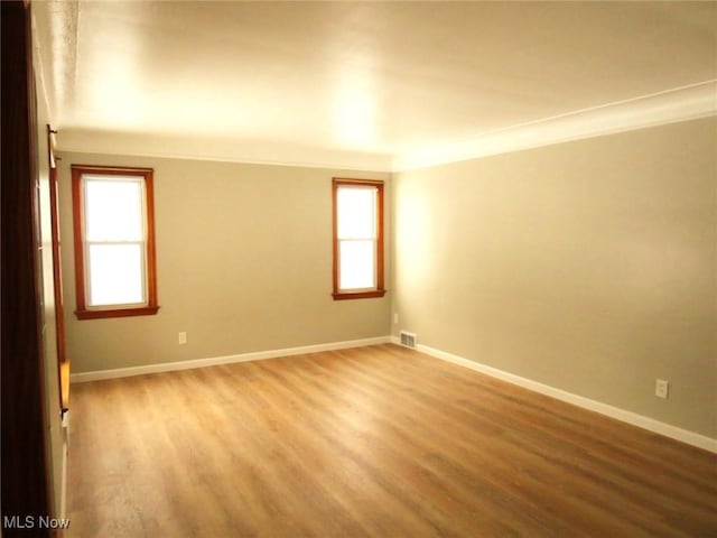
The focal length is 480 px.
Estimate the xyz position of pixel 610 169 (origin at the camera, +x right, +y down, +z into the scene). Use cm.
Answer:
(202, -79, 385)

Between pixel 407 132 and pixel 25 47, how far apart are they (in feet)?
13.3

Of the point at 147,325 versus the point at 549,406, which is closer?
the point at 549,406

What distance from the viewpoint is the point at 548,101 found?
356 cm

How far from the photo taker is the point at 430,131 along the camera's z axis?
4.66 meters

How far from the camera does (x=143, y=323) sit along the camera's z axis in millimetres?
5070

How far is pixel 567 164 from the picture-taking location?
13.7ft

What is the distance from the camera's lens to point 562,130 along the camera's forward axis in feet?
13.7

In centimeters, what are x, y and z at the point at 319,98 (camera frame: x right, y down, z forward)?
(-28, -122, 343)

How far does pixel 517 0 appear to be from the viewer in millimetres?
1982

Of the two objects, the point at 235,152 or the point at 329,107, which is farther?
the point at 235,152

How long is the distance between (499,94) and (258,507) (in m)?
3.06

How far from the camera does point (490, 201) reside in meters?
4.97

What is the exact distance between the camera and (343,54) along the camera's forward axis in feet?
8.45

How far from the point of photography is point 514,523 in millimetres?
2461

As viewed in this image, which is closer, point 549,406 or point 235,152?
point 549,406

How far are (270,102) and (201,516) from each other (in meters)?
2.74

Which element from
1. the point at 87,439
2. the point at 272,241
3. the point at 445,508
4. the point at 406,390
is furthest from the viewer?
the point at 272,241

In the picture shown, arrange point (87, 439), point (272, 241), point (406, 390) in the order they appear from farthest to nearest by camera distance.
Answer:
point (272, 241) → point (406, 390) → point (87, 439)

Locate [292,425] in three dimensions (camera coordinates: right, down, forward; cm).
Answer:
(-52, 123, 378)

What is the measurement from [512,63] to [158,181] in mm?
3802

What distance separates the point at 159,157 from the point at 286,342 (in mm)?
2539

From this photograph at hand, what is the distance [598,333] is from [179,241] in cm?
419
